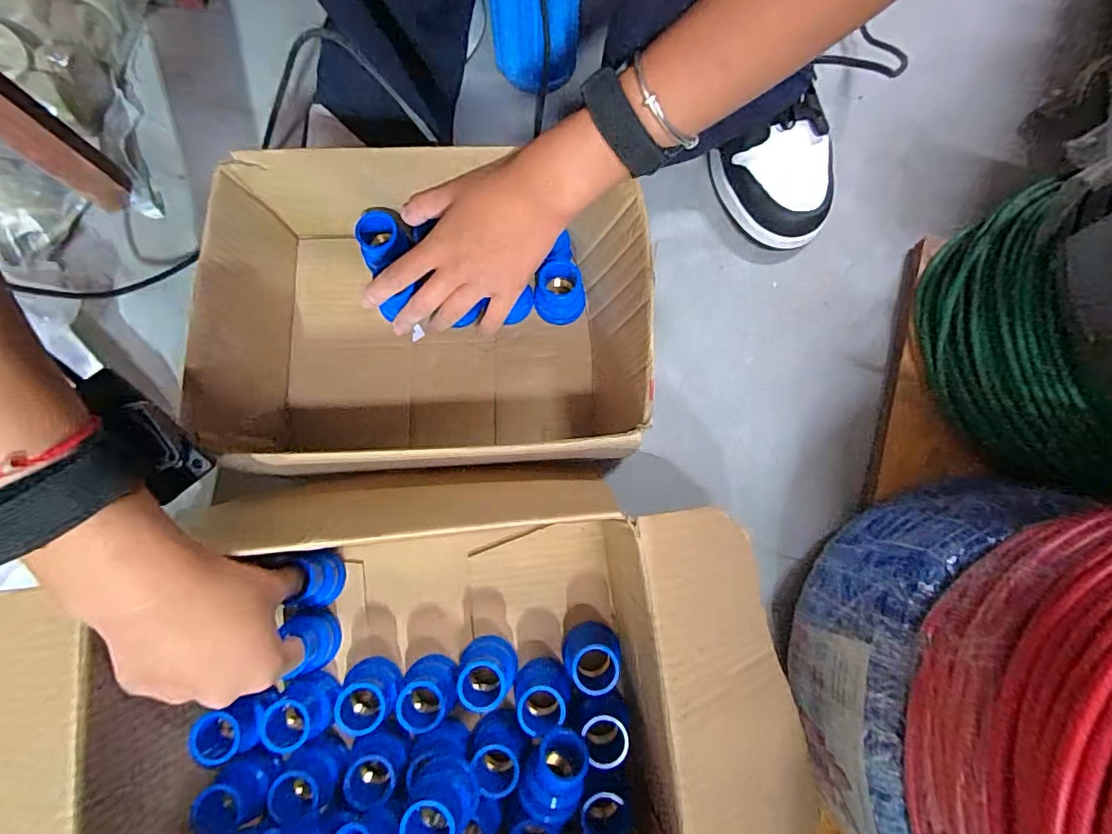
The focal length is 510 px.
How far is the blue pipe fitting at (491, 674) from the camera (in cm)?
35.2
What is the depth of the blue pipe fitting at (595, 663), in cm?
35.2
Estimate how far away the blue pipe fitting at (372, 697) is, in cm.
34.5
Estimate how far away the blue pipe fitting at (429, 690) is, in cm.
34.9
